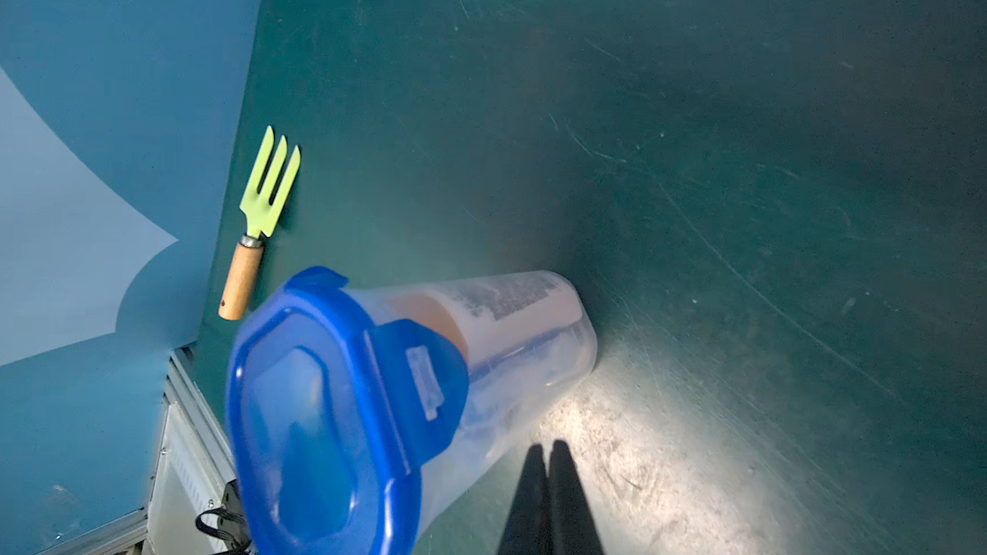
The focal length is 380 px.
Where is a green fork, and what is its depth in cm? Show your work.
Position in the image: (261, 209)
Edge pixels: (223, 318), (286, 138)
Size in the image = √((286 - 223)² + (318 - 138)²) = 191 px
Actual size ≈ 19.1 cm
Distance from the camera = focal length × actual size / size in the image = 380 × 19.1 / 191 = 38.0 cm
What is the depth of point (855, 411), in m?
0.163
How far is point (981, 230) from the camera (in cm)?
14.3
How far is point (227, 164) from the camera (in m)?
0.466
